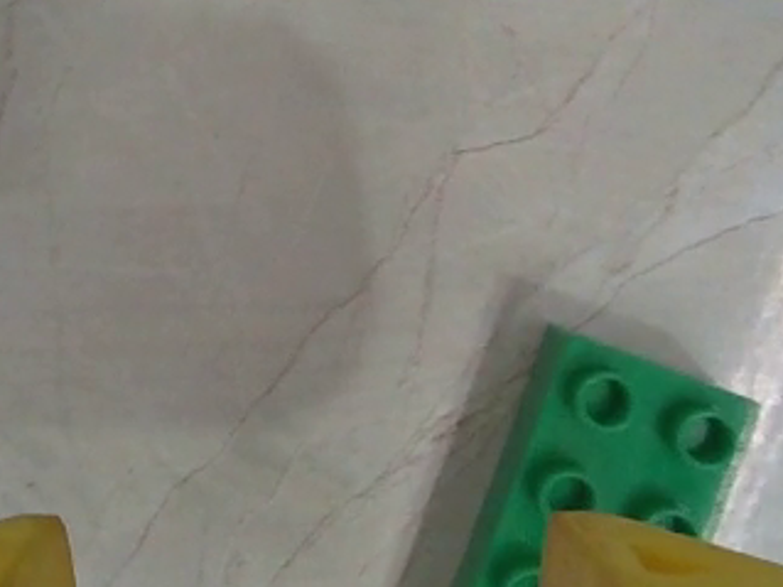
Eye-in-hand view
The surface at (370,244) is 0.000 metres above the table.
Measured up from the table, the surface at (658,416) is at 0.019 metres.
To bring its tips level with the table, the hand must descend 0.080 metres.
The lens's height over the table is 0.174 metres.
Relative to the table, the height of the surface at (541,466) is 0.019 metres.
